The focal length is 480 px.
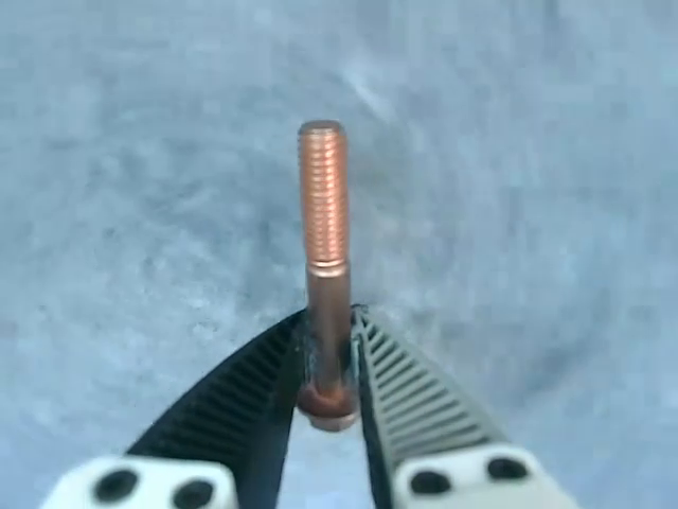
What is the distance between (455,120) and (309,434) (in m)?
0.130

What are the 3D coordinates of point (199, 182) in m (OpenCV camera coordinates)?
(-0.034, -0.017, 0.117)

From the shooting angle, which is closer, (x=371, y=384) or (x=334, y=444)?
(x=371, y=384)

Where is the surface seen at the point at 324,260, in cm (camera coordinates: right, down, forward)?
(-0.3, 0.1, 10.7)

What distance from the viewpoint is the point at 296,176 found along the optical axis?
11.5cm

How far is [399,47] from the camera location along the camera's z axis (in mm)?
97

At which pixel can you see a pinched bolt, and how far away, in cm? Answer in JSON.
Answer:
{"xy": [323, 213], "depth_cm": 10.2}

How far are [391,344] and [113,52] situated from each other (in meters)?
0.088

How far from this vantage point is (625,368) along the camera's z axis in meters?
0.154

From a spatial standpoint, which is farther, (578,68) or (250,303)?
(250,303)

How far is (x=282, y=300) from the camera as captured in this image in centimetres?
14.0

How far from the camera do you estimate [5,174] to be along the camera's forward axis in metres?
0.118

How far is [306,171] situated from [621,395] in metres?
0.138

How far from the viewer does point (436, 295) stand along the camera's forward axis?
0.450 ft

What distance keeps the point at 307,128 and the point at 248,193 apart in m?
0.029

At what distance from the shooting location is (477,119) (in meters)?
0.106

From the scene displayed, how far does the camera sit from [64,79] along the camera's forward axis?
103 mm

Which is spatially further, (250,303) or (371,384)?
(250,303)
